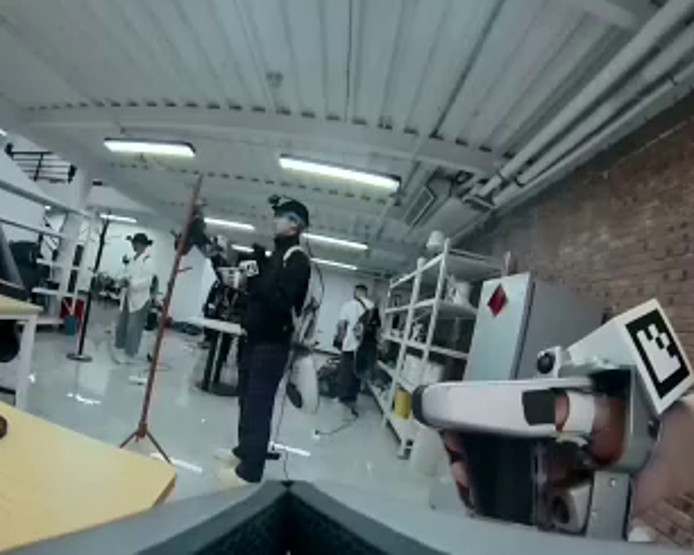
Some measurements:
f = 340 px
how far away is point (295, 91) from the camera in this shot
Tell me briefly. Point (295, 91) lies at roughly 2795 mm from the camera.
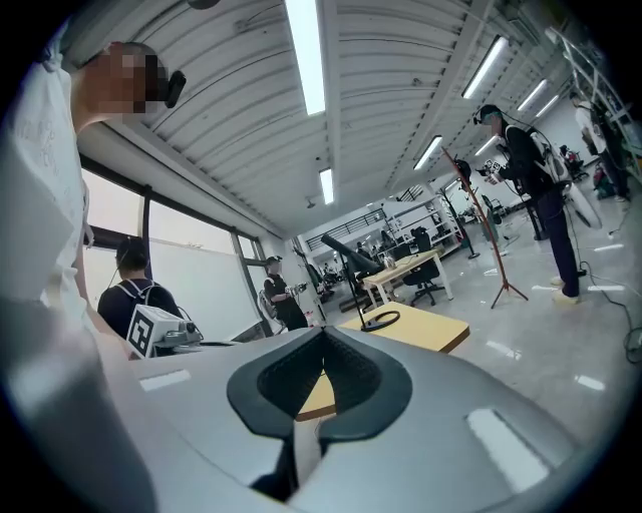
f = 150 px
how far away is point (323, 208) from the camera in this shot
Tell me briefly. Point (323, 208) lies at roughly 4404 mm from the camera.
